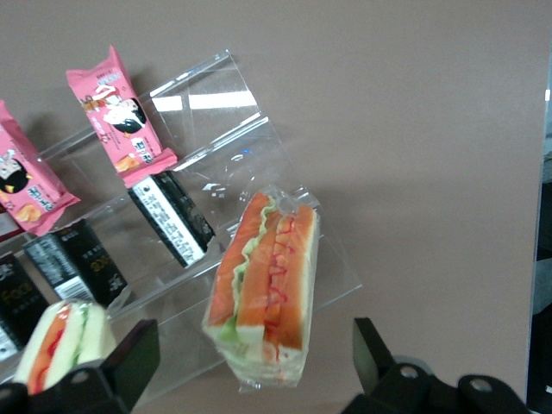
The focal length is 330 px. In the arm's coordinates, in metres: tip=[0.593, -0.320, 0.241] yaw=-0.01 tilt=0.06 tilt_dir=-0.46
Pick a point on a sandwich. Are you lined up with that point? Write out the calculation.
Sandwich: pixel (264, 294)
Going straight down, the gripper lands at: (259, 321)
Offset right in the image: about 0.003 m
Offset up in the image: about 0.009 m
Image right, in the arm's axes = (cos(yaw), sin(yaw)) = (cos(-0.01), sin(-0.01)) = (1.000, -0.010)
Image up, in the arm's axes = (-sin(yaw), cos(yaw)) = (0.010, 1.000)
Move = offset right * image right + offset up * image up = 0.003 * (1.000, -0.010) + 0.009 * (0.010, 1.000) = (0.003, 0.009) m
Goal = tip + move = (0.593, -0.320) + (0.003, 0.009) = (0.596, -0.311) m
Distance to move = sqrt(0.003^2 + 0.009^2) = 0.009 m
Lined up (within 0.02 m)? 0.009 < 0.02, so yes
